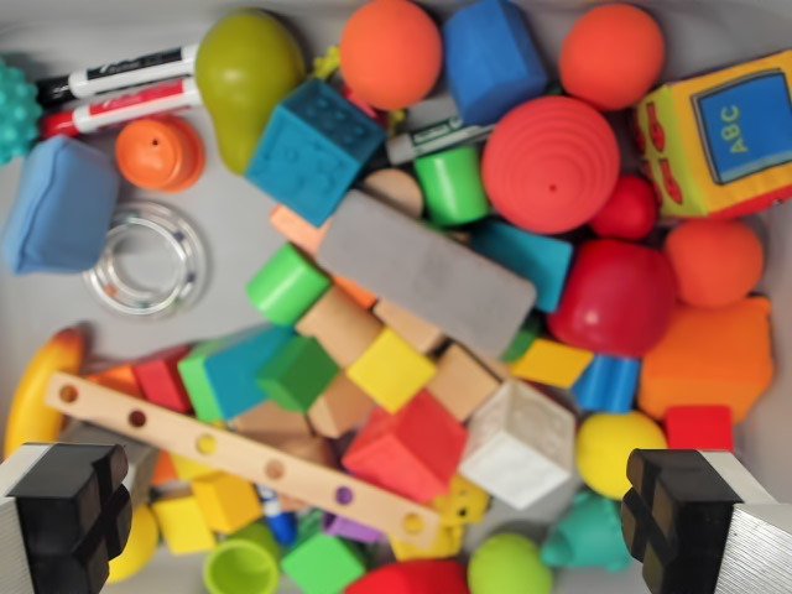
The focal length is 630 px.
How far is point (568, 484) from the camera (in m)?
0.480
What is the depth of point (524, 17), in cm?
39.6
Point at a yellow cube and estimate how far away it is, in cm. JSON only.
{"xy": [391, 370], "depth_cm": 42.0}
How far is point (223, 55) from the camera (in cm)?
35.5
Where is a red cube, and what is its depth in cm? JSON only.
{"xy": [405, 452], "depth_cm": 40.8}
